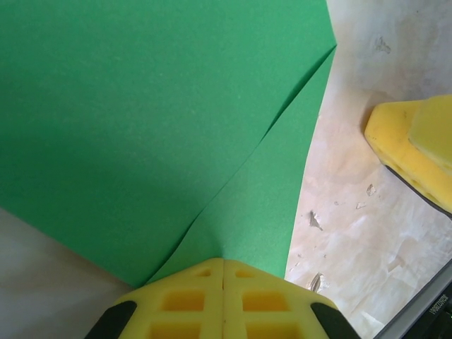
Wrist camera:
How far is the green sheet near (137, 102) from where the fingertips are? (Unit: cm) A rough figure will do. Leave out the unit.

6

